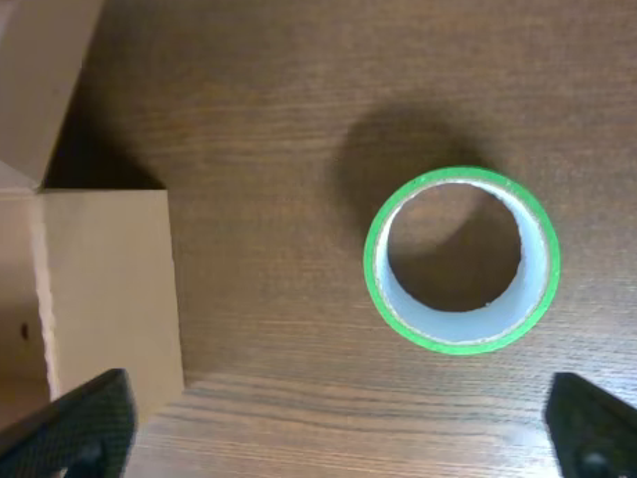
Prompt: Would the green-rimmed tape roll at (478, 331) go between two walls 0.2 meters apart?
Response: Yes.

